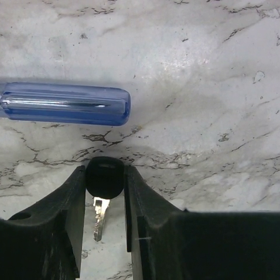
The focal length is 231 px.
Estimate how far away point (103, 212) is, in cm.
16.0
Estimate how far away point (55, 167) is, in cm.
15.2
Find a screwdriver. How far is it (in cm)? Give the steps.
Location: (40, 102)
Edges: (28, 120), (30, 82)
Apparent size = √((30 − 28)² + (120 − 82)²) = 38 px
Real size ≈ 2.1 cm
Depth = focal length × real size ÷ apparent size = 231 × 2.1 ÷ 38 = 12.8 cm
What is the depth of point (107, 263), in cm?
17.6
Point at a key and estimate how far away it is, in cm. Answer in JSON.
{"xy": [104, 183], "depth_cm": 14.8}
